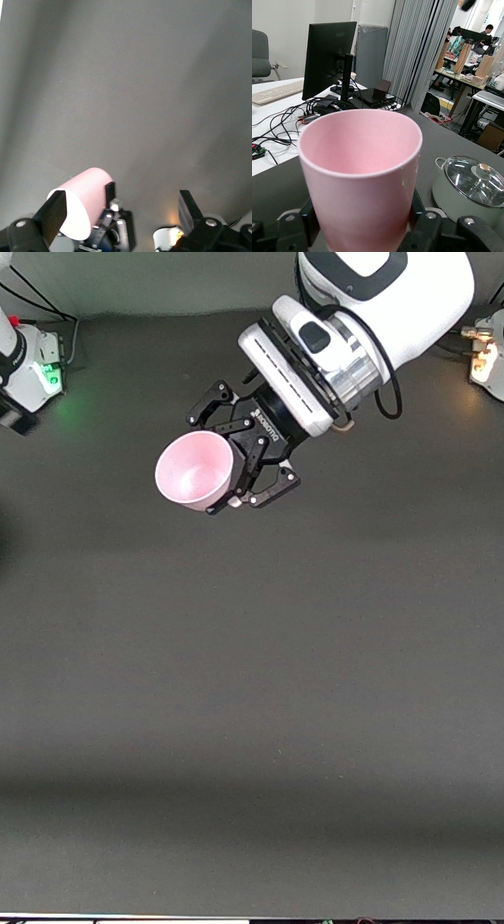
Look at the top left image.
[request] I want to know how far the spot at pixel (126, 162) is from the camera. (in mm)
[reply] Roughly 845 mm from the viewpoint.
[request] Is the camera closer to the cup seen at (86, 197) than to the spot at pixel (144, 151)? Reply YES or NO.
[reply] YES
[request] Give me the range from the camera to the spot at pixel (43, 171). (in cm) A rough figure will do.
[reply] 94 cm or so.
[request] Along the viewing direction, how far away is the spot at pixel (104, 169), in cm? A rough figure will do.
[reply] About 88 cm from the camera.
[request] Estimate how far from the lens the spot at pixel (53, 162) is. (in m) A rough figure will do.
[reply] Estimated at 0.90 m.
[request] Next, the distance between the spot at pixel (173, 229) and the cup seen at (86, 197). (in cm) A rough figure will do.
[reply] Just about 85 cm.
